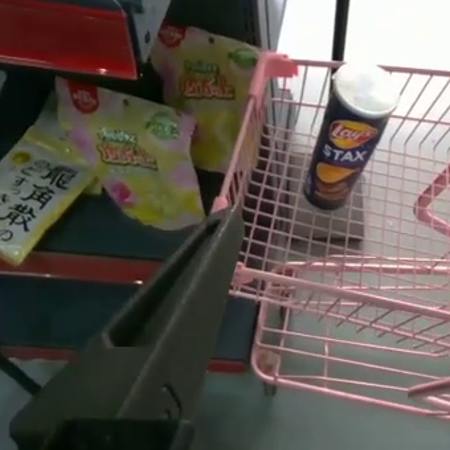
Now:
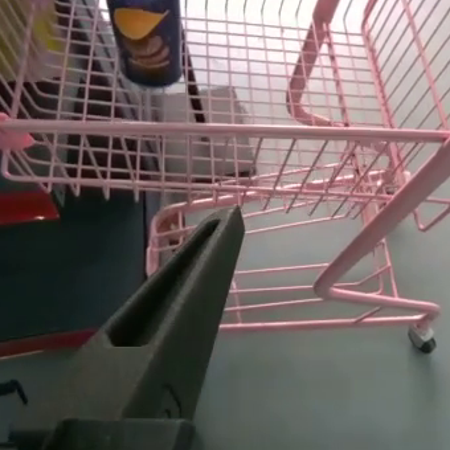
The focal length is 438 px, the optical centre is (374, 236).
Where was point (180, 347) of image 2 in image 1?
on the gripper
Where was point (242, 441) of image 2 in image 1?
out of view
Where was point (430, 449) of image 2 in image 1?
out of view
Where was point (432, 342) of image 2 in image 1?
out of view
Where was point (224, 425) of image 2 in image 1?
out of view
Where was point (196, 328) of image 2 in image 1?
on the gripper
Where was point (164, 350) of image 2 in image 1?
on the gripper
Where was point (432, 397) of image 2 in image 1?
out of view
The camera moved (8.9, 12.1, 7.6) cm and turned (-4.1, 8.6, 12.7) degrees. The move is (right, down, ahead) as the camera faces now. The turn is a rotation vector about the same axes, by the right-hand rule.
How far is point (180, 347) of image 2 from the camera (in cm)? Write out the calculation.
Match in image 1: it moves with the camera, so can't triangulate
Depth by eye ≈ 8.5 cm
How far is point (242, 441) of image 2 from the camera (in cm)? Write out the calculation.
Match in image 1: out of view, so can't triangulate
Depth by eye ≈ 89.9 cm
